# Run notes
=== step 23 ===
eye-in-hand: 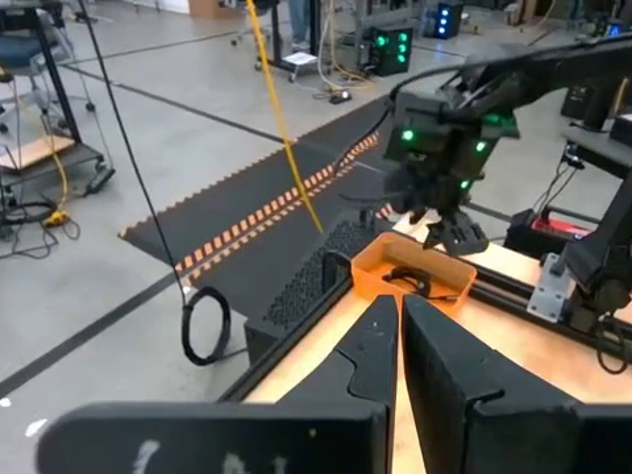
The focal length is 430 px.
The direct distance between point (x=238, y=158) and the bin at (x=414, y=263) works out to 2.4 m.
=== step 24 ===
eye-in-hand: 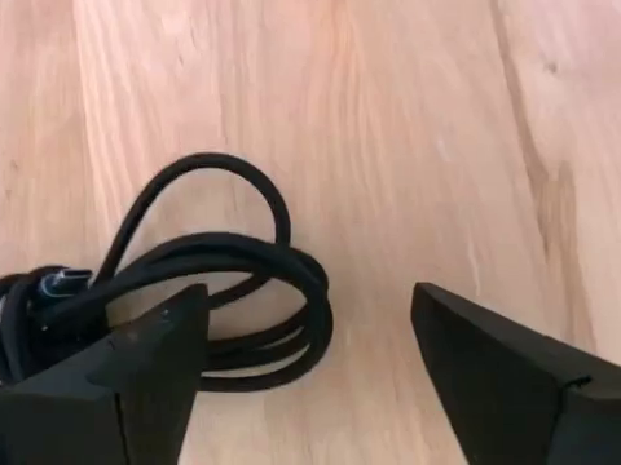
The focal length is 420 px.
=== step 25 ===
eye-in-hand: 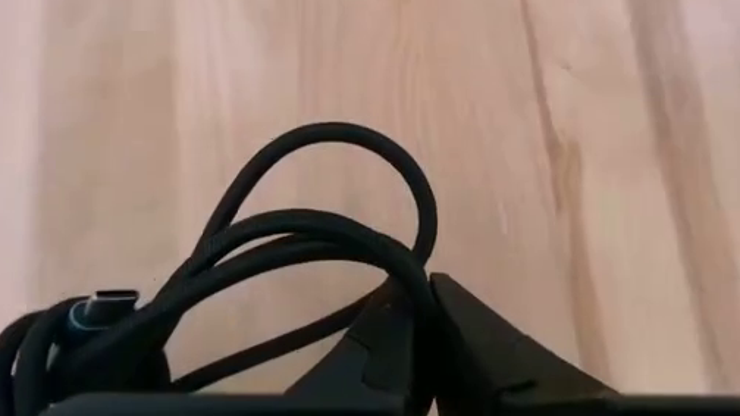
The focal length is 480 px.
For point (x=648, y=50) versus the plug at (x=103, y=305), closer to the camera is the plug at (x=103, y=305).
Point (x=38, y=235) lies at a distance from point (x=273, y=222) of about 0.1 m.
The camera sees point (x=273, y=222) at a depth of 0.1 m.
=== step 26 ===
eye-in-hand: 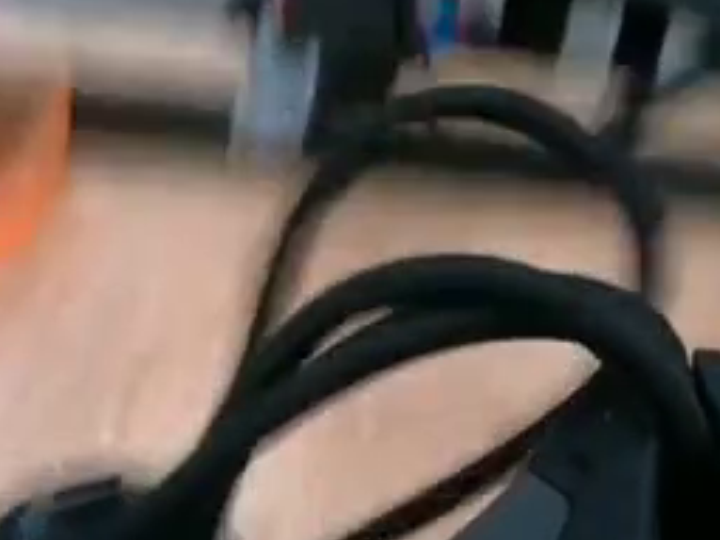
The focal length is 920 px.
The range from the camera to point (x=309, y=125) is 0.7 m.
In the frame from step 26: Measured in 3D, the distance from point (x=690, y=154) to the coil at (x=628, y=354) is 0.7 m.
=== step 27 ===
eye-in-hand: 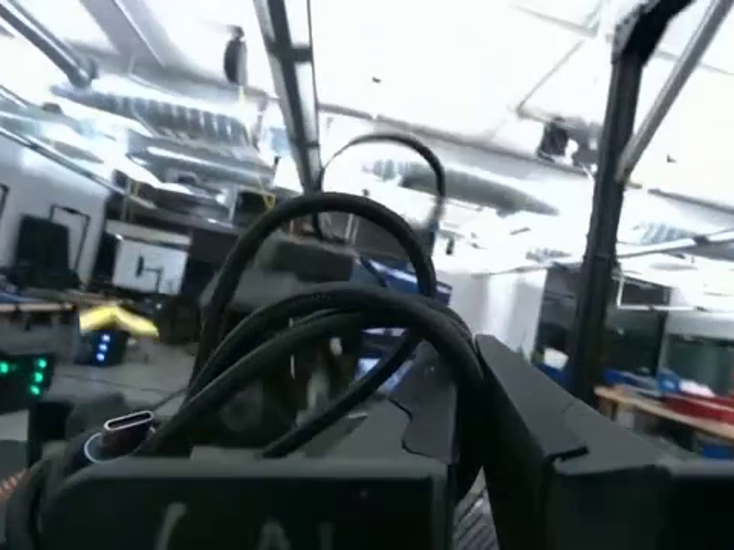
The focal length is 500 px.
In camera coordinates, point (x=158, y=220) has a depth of 5.9 m.
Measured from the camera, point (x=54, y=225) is 5.4 m away.
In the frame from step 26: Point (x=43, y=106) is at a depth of 0.6 m.
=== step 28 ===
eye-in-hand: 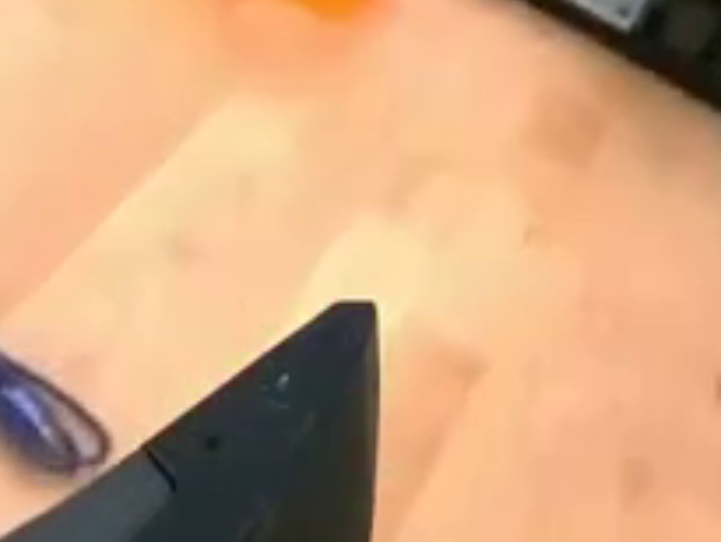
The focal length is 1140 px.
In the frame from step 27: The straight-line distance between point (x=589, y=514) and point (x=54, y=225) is 6.3 m.
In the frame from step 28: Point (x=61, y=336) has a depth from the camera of 0.5 m.
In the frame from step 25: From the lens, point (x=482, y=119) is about 0.2 m away.
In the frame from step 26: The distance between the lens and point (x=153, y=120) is 0.7 m.
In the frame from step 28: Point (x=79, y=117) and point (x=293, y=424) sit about 0.5 m from each other.
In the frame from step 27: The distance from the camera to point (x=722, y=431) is 3.7 m.
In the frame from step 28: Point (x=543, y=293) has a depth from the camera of 0.6 m.
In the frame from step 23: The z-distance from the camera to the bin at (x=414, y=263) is 0.8 m.
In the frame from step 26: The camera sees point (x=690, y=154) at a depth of 0.7 m.
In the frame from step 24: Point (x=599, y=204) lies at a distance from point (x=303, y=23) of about 0.1 m.
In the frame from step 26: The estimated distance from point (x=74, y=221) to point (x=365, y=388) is 0.2 m.
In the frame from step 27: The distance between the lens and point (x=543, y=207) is 4.9 m.
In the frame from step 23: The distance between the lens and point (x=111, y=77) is 4.3 m.
